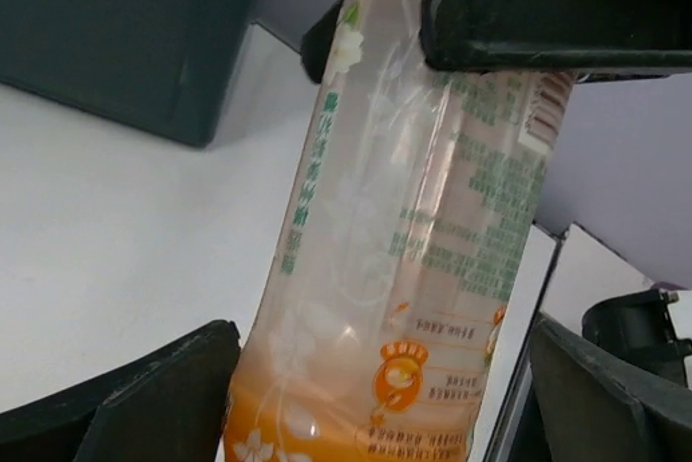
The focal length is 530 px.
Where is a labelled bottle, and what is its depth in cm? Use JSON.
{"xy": [358, 380], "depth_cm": 10.6}
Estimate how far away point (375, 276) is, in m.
0.11
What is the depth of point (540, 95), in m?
0.12
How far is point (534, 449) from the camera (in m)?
0.45
